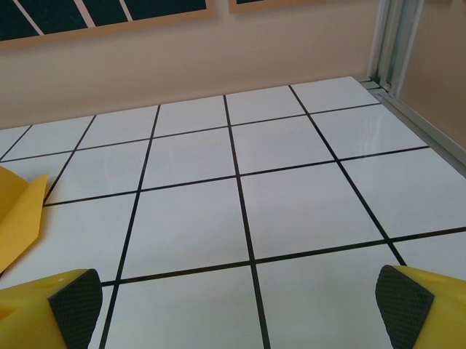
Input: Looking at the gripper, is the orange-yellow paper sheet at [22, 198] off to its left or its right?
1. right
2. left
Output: 2
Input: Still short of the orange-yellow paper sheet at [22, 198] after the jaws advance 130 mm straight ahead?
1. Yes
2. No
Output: 1
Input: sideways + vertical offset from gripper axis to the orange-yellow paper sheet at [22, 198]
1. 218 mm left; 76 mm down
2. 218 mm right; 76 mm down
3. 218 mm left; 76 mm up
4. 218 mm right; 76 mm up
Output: 1
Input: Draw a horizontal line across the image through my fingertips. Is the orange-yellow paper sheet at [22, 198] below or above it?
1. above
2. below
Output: 1
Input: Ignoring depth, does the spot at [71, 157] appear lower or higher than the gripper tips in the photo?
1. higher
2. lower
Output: 1
